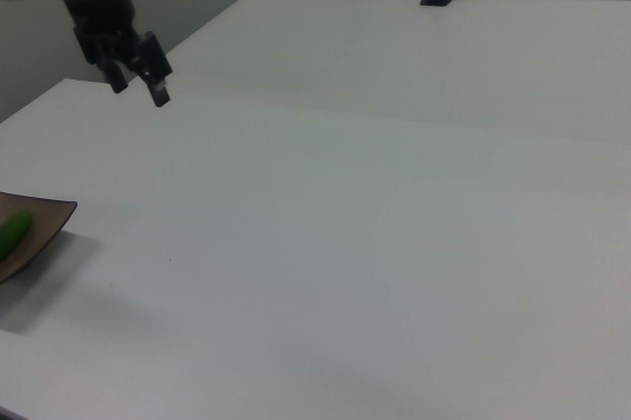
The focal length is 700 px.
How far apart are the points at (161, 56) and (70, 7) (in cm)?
12.0
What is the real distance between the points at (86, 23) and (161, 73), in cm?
10.5
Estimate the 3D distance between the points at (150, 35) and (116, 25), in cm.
4.1
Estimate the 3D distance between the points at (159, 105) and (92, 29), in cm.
12.9
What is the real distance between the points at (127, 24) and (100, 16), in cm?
3.5
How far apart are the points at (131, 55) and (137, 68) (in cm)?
1.9
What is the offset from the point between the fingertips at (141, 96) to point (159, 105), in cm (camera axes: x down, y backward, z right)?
1.4, 3.6, 3.2
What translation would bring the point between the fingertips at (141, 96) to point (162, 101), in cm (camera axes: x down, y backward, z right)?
1.0, 4.1, 3.7
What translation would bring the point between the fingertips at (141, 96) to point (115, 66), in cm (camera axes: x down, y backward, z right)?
-4.1, -1.0, -3.7
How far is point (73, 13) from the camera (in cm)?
83.6
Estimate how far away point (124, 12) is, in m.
0.848
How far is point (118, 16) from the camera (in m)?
0.842
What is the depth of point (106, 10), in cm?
83.1
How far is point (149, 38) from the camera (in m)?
0.846
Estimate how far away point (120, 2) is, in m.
0.840
